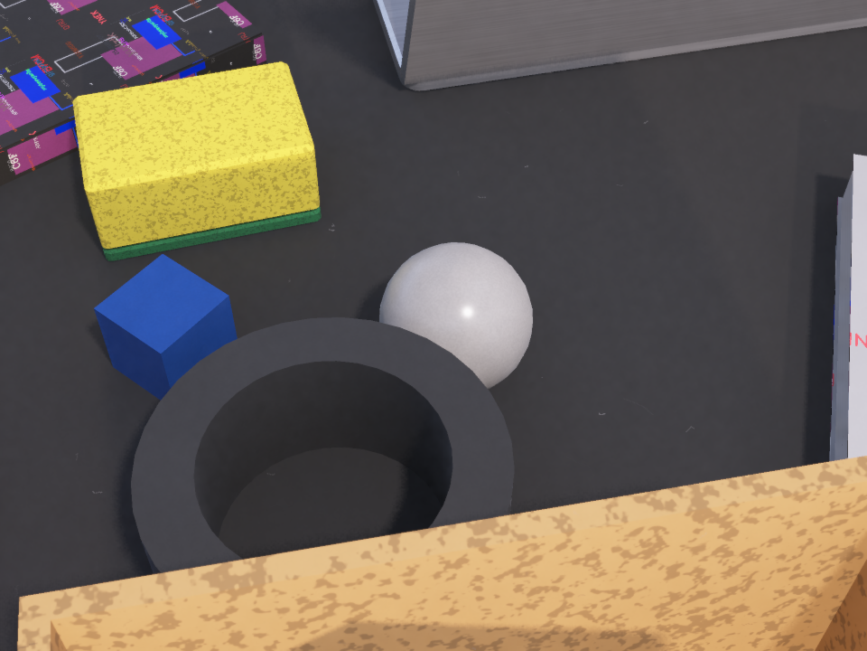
If I drew a straight line from the ball seen at (463,306) to the sponge seen at (196,160), how long would it be (centimetres)?
Answer:
12.8 cm
depth of the sponge seen at (196,160) relative to the ball seen at (463,306), how much more
Use centimetres.
Answer:
5.9 cm
How far apart are the block seen at (163,325) and the point at (778,363) in real space, point to point (centimetres)?
Answer:
22.0 cm
Give the depth of the block seen at (163,325) relative to the camera. Use centimetres.
Answer:
40.5 cm
